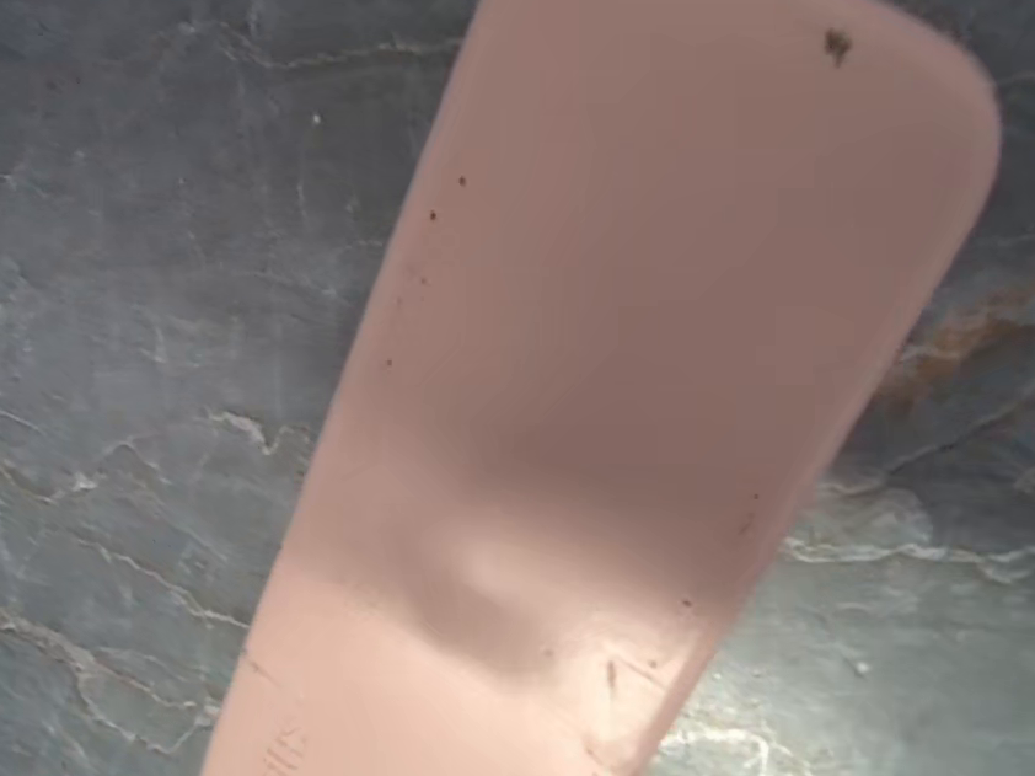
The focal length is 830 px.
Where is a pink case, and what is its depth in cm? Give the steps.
Location: (701, 188)
Opposite edges: (362, 324), (767, 565)
Size in the image = √((767 - 362)² + (565 - 324)²) = 471 px
True size ≈ 6.2 cm
Distance = focal length × true size / size in the image = 830 × 6.2 / 471 = 10.9 cm
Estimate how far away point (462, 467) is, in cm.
11.6
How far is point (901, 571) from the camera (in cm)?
13.9
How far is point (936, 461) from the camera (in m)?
0.134
